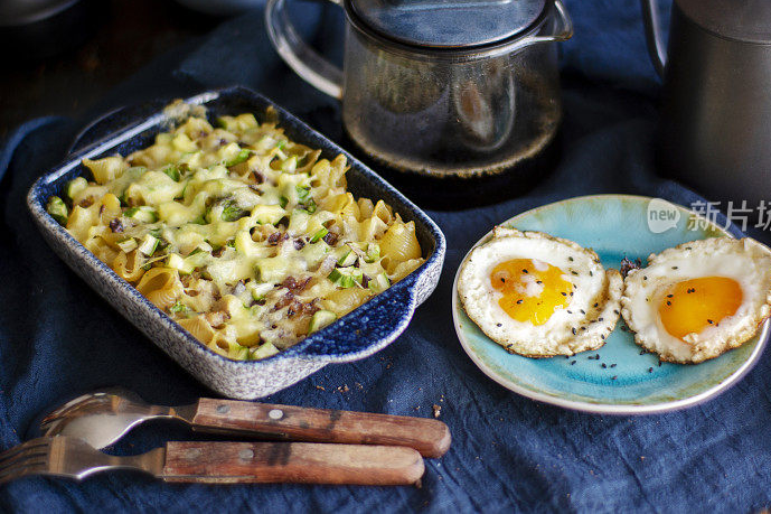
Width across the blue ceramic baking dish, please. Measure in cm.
Probably around 15.9 cm.
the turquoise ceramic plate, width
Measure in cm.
My estimate is 18.7 cm.
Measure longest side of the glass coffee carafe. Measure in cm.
Somewhere around 19.1 cm.
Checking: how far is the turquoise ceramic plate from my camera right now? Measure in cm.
I'd estimate 86.8 cm.
